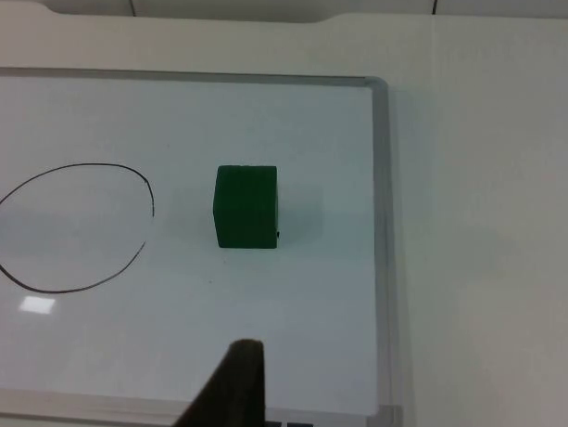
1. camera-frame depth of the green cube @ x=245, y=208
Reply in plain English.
I'd estimate 434 millimeters.
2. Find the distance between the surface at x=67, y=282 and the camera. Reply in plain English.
The depth is 456 millimeters.
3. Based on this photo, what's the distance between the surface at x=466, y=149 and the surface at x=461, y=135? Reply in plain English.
approx 21 millimeters
